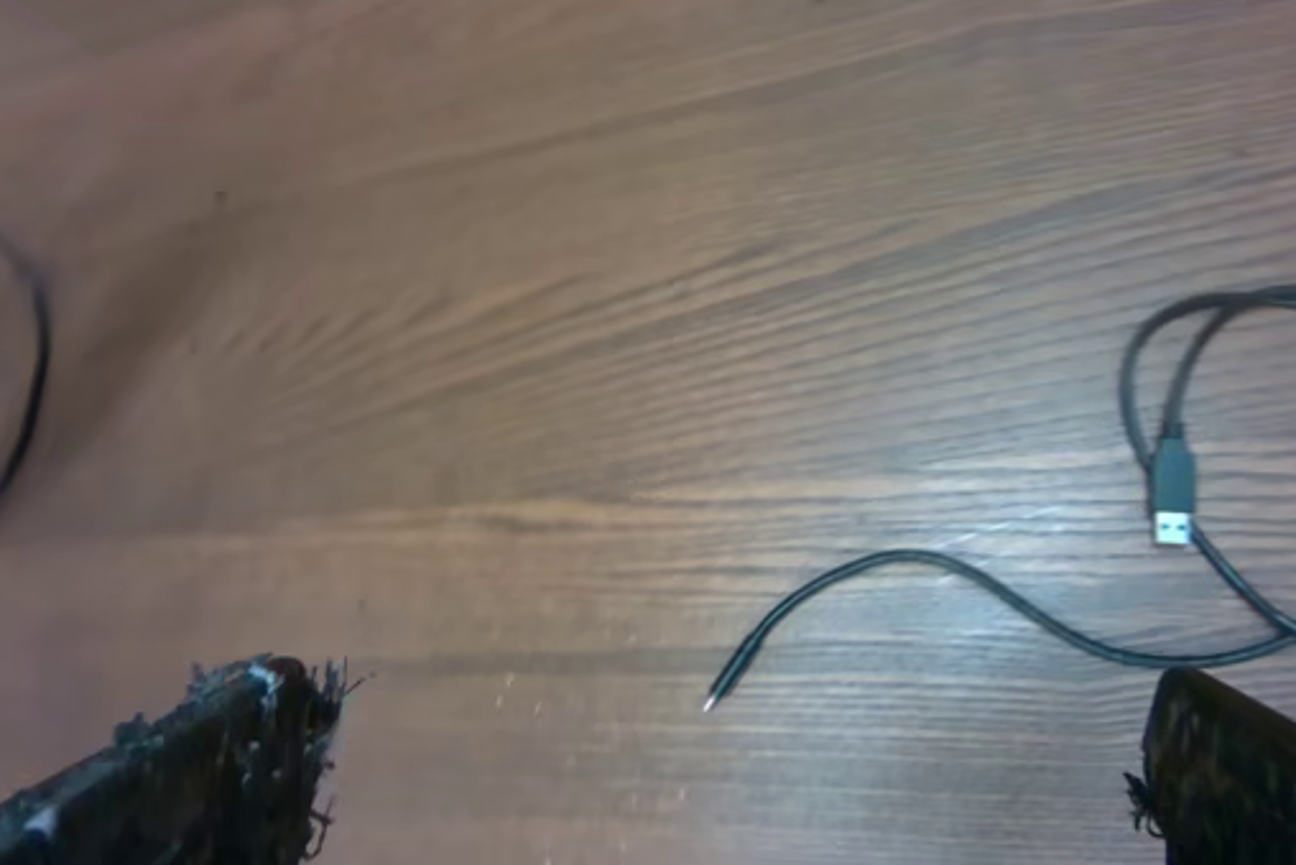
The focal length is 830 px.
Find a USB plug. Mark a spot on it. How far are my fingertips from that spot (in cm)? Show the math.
Where the fingertips would meet: pixel (746, 706), depth ~ 9.5 cm
USB plug: pixel (1172, 458), depth ~ 32.3 cm
Forward = object depth - fingertip depth = 32.3 - 9.5 = 22.8 cm
Right of the fingertips ~ 16.6 cm
Down from the fingertips ~ -1.3 cm
Straight-line distance = sqrt(forward**2 + right**2 + down**2) = sqrt(22.8**2 + 16.6**2 + (-1.3)**2) = 28.2 cm
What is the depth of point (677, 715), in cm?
36.2
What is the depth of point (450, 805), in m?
0.380
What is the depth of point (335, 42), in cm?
54.6
